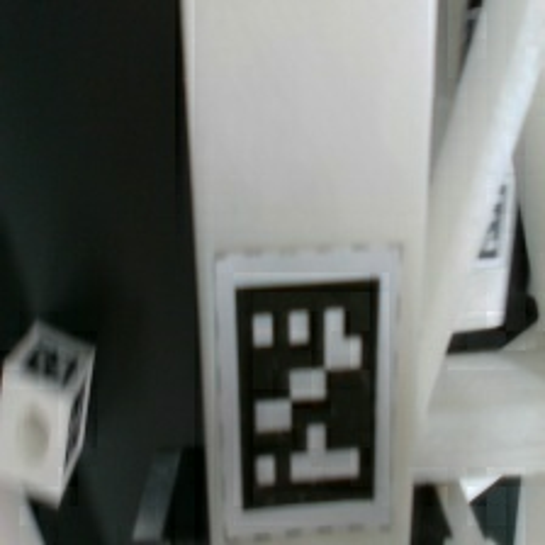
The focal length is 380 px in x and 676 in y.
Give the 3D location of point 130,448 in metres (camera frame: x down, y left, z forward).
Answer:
(0.057, 0.082, 0.217)

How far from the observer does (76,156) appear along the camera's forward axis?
0.627 feet

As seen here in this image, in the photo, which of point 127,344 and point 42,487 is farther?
point 127,344

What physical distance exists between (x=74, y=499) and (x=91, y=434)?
0.026 m

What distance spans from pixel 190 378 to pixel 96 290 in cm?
5.6

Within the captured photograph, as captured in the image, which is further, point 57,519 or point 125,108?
point 57,519

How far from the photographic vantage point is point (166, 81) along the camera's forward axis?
19.0 cm

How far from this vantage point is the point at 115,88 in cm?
18.8

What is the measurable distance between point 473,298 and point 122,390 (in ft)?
0.604

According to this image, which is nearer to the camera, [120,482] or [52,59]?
[52,59]

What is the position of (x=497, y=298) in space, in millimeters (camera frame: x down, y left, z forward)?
(8, -109, 190)

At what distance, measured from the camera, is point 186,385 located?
21.5cm

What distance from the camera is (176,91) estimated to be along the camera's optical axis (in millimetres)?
191

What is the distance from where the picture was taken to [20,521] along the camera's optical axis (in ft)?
0.676

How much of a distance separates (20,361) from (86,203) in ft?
0.168

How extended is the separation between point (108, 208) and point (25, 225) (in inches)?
1.61

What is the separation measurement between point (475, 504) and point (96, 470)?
23.0 centimetres

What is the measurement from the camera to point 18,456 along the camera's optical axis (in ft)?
0.581

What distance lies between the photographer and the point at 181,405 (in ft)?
0.709

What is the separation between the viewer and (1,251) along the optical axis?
194 mm

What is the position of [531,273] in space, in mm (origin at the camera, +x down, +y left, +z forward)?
(2, -144, 218)
